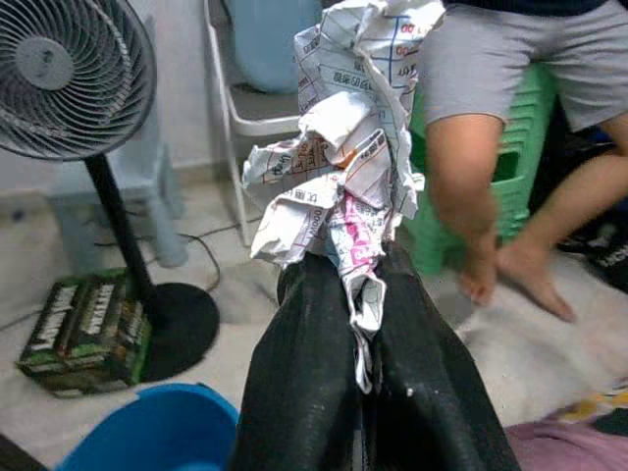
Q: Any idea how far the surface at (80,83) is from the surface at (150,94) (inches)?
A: 3.4 inches.
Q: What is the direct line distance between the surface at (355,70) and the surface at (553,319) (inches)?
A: 43.3 inches.
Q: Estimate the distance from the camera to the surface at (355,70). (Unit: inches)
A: 3.3 inches.
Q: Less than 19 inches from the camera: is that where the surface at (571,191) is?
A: Nope.
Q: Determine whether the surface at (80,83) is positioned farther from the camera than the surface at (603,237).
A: Nope.
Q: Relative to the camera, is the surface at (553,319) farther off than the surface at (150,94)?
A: Yep.
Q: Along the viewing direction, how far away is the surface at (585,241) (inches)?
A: 45.3 inches.
